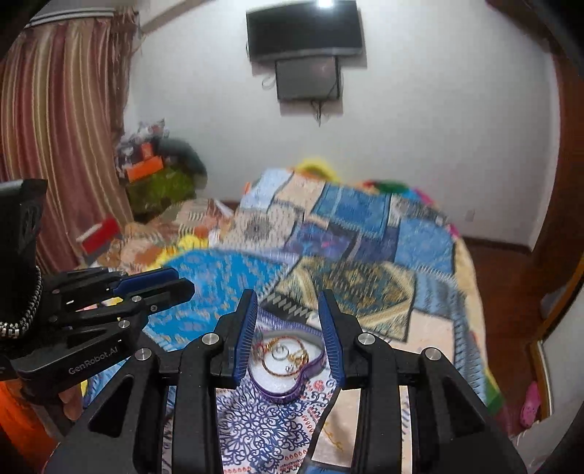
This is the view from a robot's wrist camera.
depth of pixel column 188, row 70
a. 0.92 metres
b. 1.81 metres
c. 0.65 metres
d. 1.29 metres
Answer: d
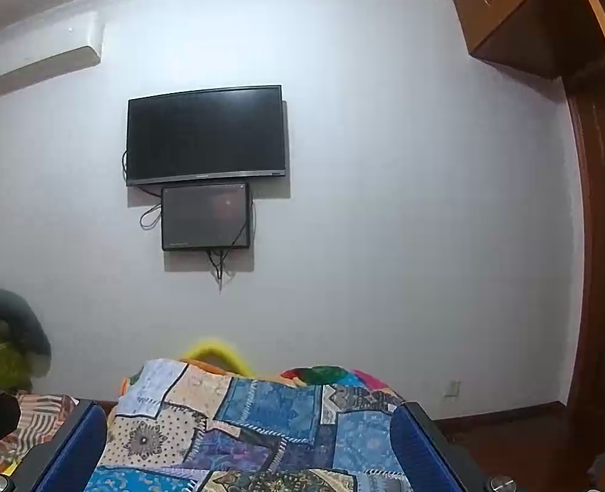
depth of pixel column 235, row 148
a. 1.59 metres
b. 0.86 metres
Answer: a
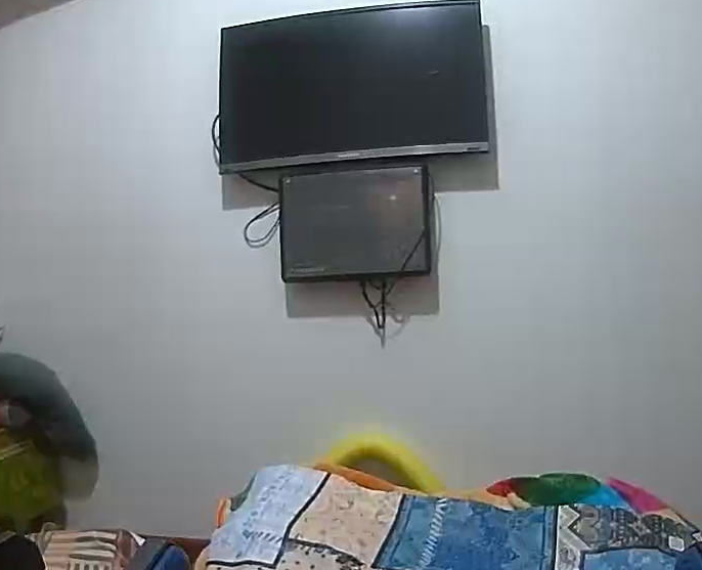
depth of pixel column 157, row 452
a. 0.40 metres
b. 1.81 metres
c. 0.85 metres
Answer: b
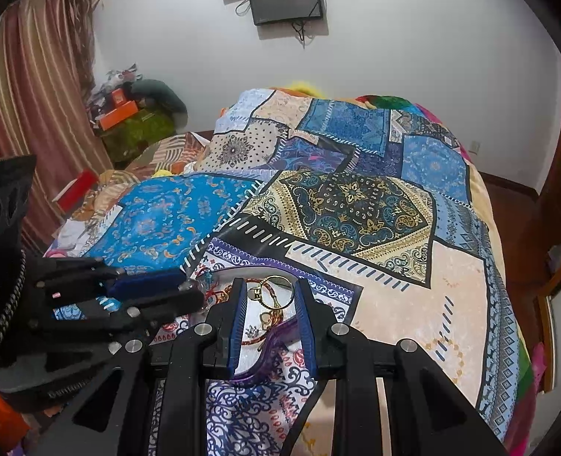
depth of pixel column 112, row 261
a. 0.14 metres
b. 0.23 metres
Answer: b
